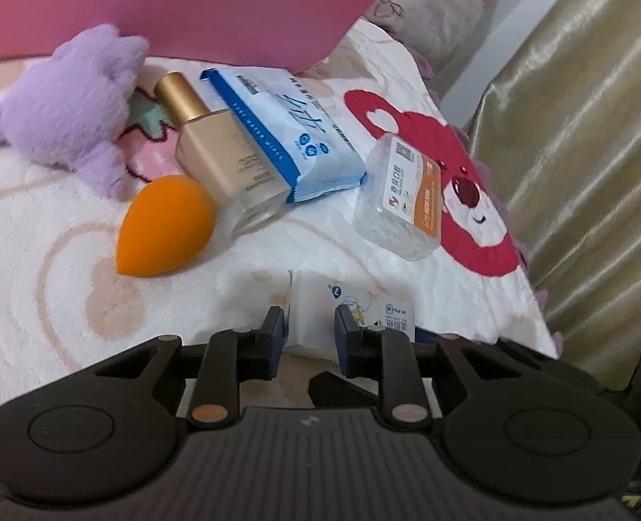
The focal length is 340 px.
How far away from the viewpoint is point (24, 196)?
117mm

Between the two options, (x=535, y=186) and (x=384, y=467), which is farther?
(x=535, y=186)

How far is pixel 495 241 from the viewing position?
0.333 metres

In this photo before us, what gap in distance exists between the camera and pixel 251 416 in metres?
0.063

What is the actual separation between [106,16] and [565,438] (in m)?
0.277

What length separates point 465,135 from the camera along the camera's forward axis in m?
0.413

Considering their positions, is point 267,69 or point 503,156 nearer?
point 267,69

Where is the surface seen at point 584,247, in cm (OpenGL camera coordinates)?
(55.0, 1.4, -55.0)

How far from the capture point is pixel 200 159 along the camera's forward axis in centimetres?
16.5

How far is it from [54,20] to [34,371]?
201mm

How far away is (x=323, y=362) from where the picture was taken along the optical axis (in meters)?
0.166

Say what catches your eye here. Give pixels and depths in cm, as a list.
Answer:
- orange label (404, 196): 22.7 cm
- purple plush toy (68, 109): 11.7 cm
- gold curtain (577, 137): 52.1 cm
- orange sponge (163, 228): 13.0 cm
- blue wipes pack (291, 132): 20.3 cm
- foundation bottle (222, 155): 16.6 cm

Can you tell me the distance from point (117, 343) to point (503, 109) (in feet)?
2.352

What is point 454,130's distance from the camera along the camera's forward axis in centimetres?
39.9

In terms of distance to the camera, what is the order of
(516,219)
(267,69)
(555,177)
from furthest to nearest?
(516,219) → (555,177) → (267,69)

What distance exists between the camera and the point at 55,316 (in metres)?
0.110

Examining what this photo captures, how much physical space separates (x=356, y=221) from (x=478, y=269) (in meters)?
0.143

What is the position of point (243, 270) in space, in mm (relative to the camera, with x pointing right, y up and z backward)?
(-40, -5, -172)
